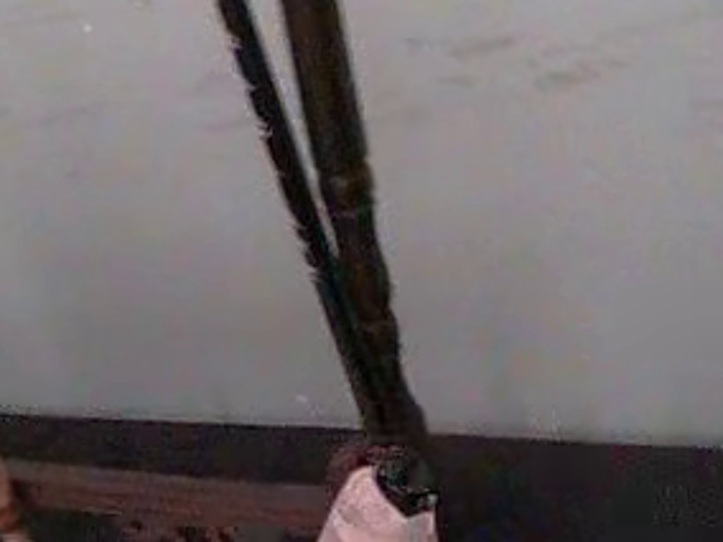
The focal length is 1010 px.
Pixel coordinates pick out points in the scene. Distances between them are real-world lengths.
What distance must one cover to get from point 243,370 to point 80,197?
0.115 m

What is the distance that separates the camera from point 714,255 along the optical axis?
38.5 centimetres

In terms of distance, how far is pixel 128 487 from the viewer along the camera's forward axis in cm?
30.6

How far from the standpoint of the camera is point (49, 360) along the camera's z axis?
52.9 cm

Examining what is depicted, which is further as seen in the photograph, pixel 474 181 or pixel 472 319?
pixel 472 319

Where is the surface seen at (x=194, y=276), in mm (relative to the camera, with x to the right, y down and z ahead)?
(-79, 2, 467)

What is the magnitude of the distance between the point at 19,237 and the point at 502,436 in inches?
9.96

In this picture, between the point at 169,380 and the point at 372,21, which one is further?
the point at 169,380

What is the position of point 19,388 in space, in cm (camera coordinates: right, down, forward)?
(-19.2, 6.6, 55.0)

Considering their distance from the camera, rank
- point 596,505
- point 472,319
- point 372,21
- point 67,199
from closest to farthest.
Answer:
point 372,21
point 596,505
point 472,319
point 67,199

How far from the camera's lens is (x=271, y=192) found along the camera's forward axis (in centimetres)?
42.8

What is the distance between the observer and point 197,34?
1.307 ft

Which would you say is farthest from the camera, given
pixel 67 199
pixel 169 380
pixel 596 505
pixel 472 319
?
pixel 169 380

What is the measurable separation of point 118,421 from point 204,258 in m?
0.123

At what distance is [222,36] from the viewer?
39.6 centimetres

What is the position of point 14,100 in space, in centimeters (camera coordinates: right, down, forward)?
(-15.9, -7.8, 44.4)

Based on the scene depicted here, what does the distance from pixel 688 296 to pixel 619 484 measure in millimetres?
80

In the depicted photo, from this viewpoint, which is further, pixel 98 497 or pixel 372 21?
pixel 372 21

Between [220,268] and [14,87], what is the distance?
124mm

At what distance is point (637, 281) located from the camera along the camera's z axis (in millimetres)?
400

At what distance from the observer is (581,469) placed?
0.422 meters

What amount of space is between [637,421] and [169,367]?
0.225 metres

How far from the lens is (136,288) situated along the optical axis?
48.3cm
